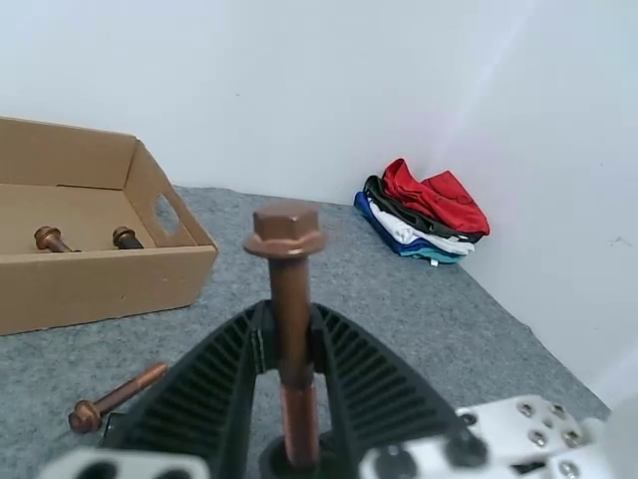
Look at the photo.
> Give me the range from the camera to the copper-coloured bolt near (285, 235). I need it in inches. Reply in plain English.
From the viewpoint of this photo, the copper-coloured bolt near (285, 235) is 4.6 inches away.
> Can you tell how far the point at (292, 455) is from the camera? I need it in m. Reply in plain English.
From the lens, the point at (292, 455) is about 0.147 meters away.
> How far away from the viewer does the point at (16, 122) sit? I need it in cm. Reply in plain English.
Looking through the camera, the point at (16, 122) is about 39.9 centimeters away.
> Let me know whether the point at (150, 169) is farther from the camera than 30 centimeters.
Yes
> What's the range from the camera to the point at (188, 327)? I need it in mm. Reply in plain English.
Relative to the camera, the point at (188, 327) sits at a depth of 385 millimeters.
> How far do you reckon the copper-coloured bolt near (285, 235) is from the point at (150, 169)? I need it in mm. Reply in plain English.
The Euclidean distance from the copper-coloured bolt near (285, 235) to the point at (150, 169) measures 387 millimeters.
